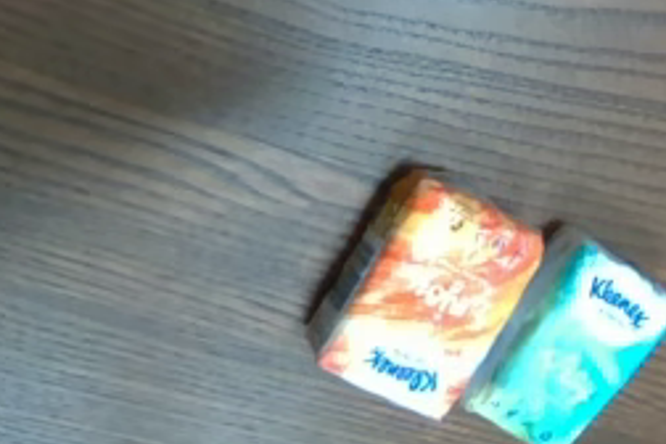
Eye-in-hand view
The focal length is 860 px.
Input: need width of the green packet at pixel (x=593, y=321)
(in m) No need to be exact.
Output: 0.05 metres
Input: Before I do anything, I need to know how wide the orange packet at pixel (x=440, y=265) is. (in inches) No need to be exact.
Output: 2 inches
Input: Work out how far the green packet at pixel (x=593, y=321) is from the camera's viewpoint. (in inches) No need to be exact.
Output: 12 inches
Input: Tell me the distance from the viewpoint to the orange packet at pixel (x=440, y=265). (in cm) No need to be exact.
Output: 28 centimetres
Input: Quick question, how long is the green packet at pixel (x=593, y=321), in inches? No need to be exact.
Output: 3 inches
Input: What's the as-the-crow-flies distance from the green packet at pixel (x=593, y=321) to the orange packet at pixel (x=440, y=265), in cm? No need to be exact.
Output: 6 centimetres
